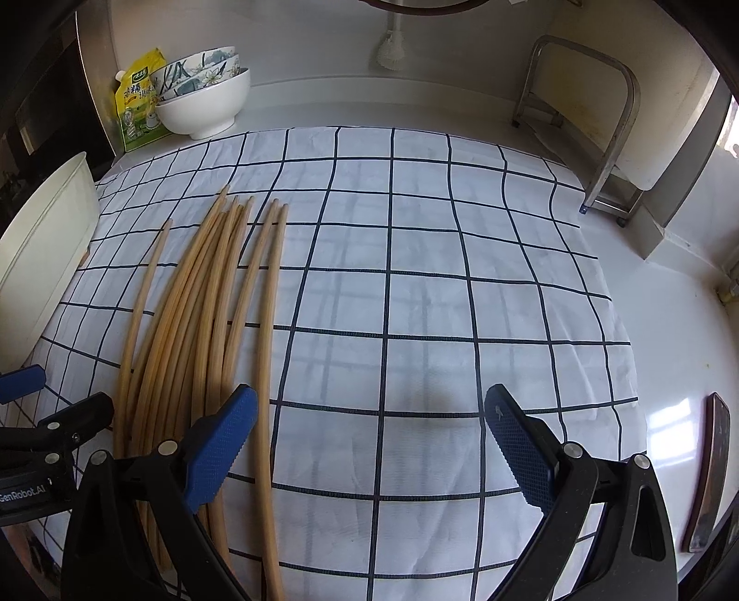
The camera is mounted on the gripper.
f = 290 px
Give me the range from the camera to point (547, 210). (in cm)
20.0 cm
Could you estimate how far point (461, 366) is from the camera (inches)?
5.2 in
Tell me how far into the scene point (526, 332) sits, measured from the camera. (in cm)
14.2 cm
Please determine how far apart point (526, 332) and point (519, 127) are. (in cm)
36.4 cm
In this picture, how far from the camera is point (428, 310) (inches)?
5.8 in
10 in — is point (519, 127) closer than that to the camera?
no
